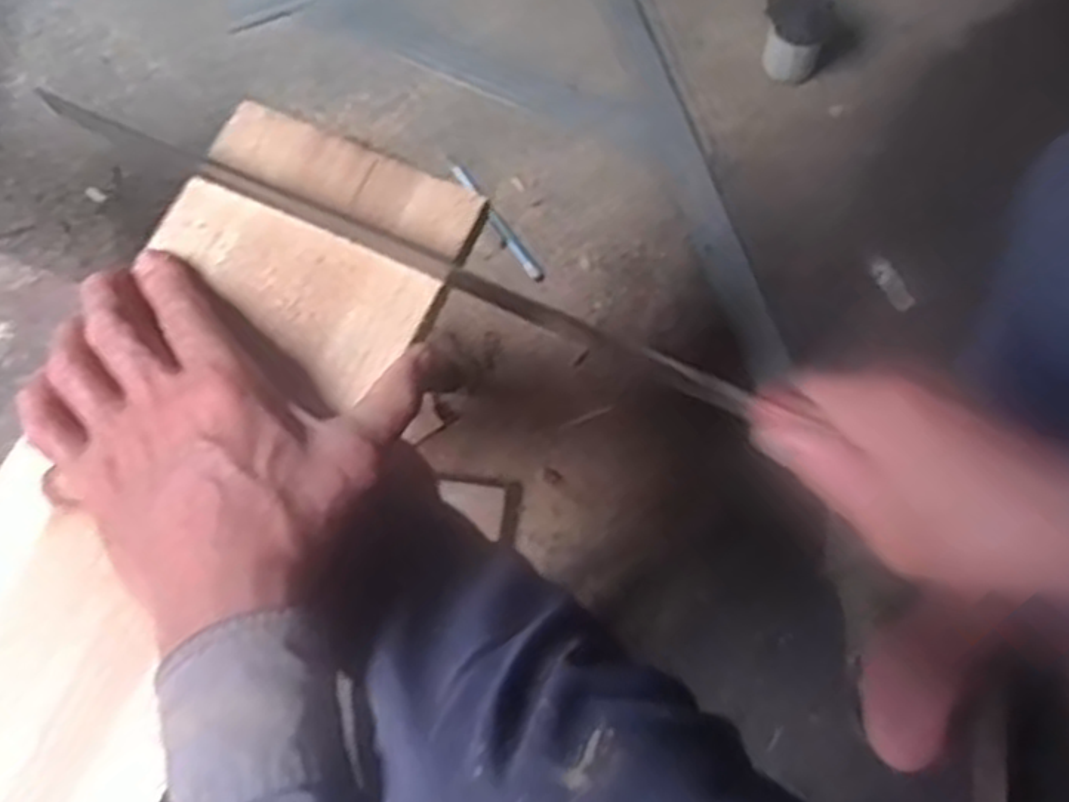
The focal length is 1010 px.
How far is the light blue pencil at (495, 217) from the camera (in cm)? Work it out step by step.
Edges: (447, 159), (541, 281)
Actual size across the view ≈ 14.9 cm
Apparent size = √((541 − 447)² + (281 − 159)²) = 154 px
Distance from the camera = focal length × actual size / apparent size = 1010 × 14.9 / 154 = 97.7 cm
